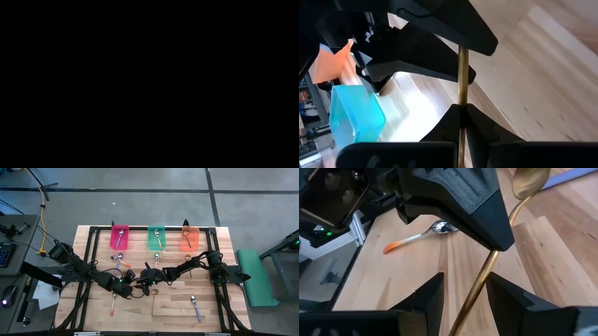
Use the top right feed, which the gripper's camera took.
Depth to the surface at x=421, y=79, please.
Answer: 233mm.
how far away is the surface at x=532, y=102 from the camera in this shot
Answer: 132mm.
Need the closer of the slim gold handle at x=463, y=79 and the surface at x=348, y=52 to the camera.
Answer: The slim gold handle at x=463, y=79.
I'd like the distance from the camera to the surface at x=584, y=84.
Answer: 107mm.
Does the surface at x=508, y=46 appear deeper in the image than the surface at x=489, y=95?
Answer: No.
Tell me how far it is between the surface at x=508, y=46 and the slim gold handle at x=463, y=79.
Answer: 69mm.
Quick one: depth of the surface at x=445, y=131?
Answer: 66mm.
